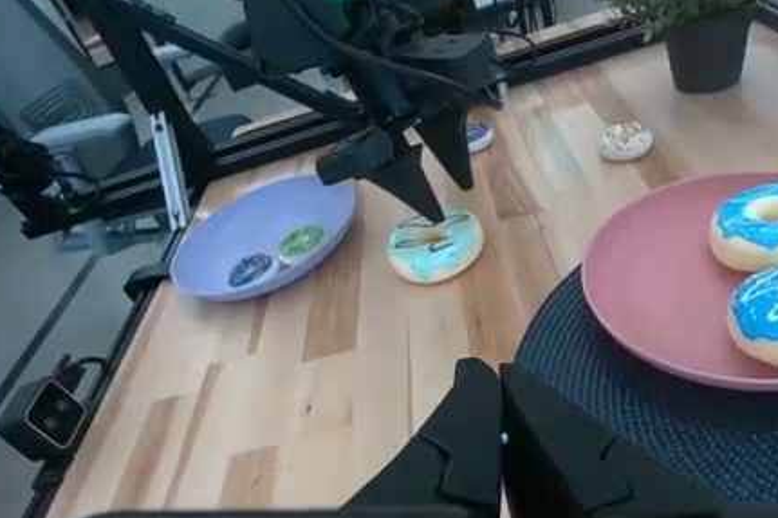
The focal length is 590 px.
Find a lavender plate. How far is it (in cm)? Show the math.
Pixel: (219, 269)
Edge pixels: (175, 284), (354, 195)
Size in the image = √((354 − 175)² + (284 − 195)²) = 200 px
Physical size ≈ 19.1 cm
Distance from the camera = focal length × physical size ÷ size in the image = 590 × 19.1 ÷ 200 = 56.3 cm
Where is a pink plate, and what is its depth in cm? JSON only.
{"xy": [657, 282], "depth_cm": 39.1}
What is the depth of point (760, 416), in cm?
30.5
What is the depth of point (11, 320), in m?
2.493
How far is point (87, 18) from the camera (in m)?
0.651
